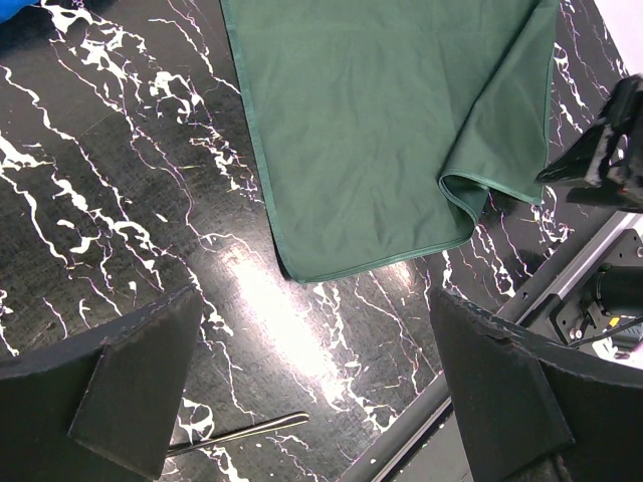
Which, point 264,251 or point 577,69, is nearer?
point 264,251

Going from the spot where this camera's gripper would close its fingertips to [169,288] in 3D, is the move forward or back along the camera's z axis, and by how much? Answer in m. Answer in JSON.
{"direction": "forward", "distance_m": 0.174}

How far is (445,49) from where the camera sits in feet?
1.46

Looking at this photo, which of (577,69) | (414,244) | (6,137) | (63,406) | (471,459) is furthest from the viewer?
(577,69)

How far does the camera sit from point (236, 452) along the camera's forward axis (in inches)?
13.22

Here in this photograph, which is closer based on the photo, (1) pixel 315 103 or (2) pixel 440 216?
(1) pixel 315 103

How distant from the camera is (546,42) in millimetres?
505

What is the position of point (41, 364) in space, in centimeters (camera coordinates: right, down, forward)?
(-5.2, 2.2, 7.1)

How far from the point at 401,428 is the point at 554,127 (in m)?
0.42

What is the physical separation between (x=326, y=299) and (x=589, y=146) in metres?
0.29

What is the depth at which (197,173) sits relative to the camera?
1.107ft

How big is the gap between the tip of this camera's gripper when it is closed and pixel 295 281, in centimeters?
21.6

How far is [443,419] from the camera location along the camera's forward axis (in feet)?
1.37

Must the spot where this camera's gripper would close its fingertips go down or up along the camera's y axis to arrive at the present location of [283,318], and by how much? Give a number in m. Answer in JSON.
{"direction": "down", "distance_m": 0.048}

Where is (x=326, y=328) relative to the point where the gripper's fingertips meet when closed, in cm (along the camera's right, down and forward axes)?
(0.5, 6.1, 22.3)

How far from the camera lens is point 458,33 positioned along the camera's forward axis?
45.2cm

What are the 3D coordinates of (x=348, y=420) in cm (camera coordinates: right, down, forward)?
(2.4, 16.9, 37.5)

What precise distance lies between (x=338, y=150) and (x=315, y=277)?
5.01 inches

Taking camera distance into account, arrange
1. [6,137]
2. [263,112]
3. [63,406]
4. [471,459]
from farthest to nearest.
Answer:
[263,112] → [6,137] → [471,459] → [63,406]

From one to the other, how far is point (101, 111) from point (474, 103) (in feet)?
1.27

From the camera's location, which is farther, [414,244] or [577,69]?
[577,69]

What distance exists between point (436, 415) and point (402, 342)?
0.10 m

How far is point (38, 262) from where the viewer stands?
29.1 centimetres

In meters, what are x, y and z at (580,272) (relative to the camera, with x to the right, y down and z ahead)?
(0.332, 0.036, 0.500)

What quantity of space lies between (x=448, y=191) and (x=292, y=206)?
0.586 feet

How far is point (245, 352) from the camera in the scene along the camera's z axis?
344 millimetres

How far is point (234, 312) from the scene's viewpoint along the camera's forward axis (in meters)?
0.34
